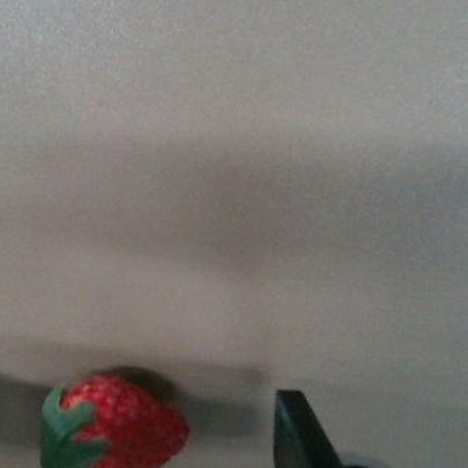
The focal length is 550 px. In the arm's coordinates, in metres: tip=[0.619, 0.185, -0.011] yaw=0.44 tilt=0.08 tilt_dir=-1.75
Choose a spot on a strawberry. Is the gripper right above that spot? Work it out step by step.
Strawberry: at (110, 434)
Going straight down, the gripper lands at: (124, 403)
Gap right in the image ≈ 0.000 m
Gap up in the image ≈ 0.009 m (measured in the arm's xy plane; from this camera angle, the point appears below the landing spot)
Image right, in the arm's axes = (cos(yaw), sin(yaw)) = (cos(0.44), sin(0.44)) = (0.905, 0.426)
Image up, in the arm's axes = (-sin(yaw), cos(yaw)) = (-0.426, 0.905)
Move = gap right × image right + gap up × image up = 0.000 × (0.905, 0.426) + 0.009 × (-0.426, 0.905) = (-0.004, 0.008) m
Goal = tip + move = (0.619, 0.185) + (-0.004, 0.008) = (0.615, 0.193) m
Length of the move = √((-0.004)² + 0.008²) = 0.009 m
Lined up (within 0.02 m)? 0.009 < 0.02, so yes
